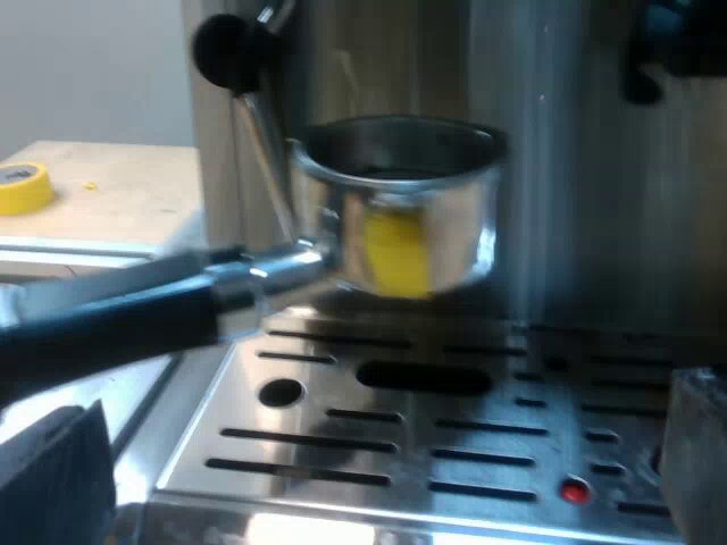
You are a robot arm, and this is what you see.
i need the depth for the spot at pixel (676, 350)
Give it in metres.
0.298 m, roughly.
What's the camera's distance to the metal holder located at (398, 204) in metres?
Close to 0.182 m.
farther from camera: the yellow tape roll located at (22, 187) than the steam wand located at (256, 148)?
Yes
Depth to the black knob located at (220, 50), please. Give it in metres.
0.269 m from the camera.
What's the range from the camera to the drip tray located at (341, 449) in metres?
Looks like 0.251 m.
